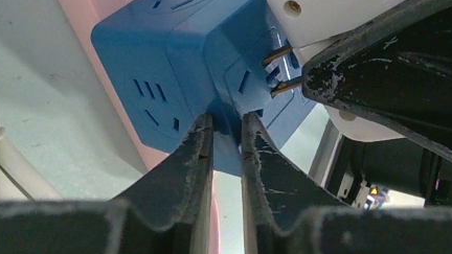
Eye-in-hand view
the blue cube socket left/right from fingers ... left 0.013 m
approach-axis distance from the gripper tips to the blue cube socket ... 0.012 m
